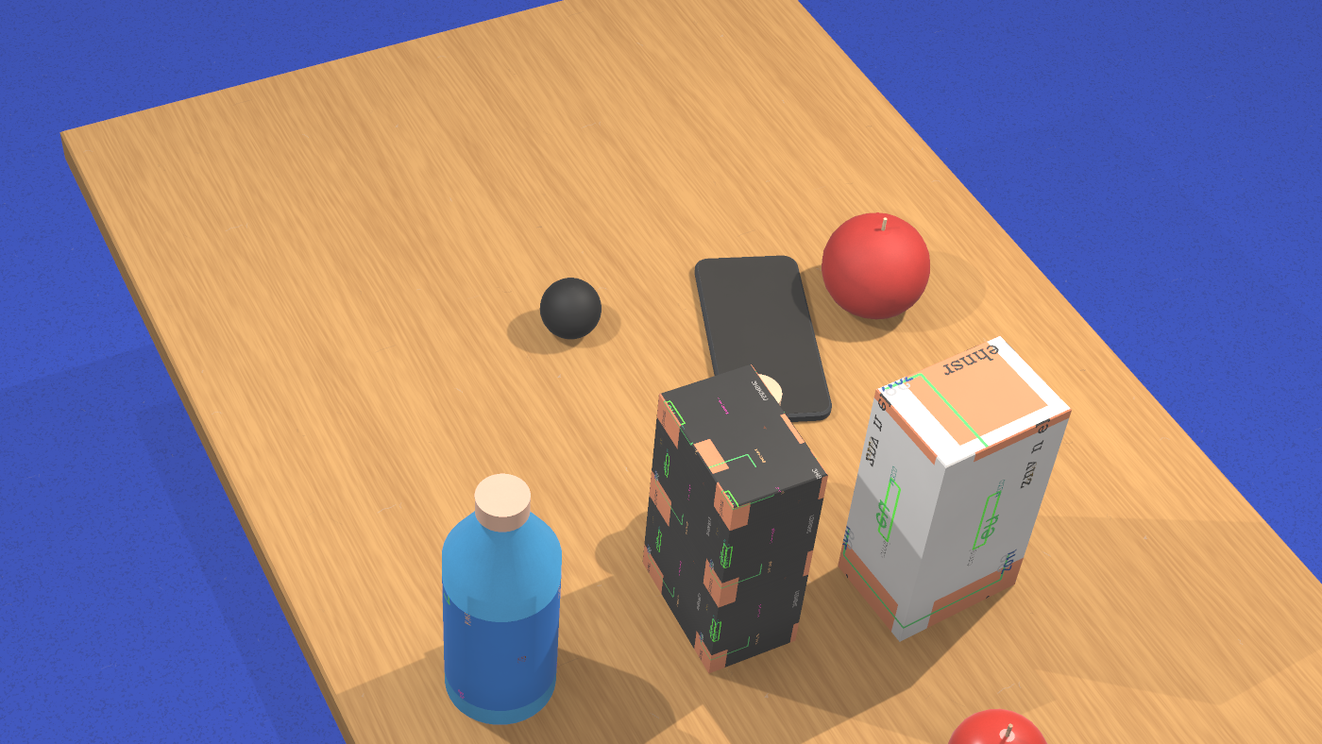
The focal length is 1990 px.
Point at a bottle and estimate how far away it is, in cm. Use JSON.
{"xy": [500, 606], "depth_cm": 108.7}
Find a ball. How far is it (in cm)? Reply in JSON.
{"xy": [570, 308], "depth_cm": 135.9}
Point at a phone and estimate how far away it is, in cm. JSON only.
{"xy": [764, 328], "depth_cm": 139.9}
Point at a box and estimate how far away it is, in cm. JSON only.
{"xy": [731, 515], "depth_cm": 109.6}
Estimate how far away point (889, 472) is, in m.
1.168
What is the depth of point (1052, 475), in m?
1.334
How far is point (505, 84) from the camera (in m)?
1.574
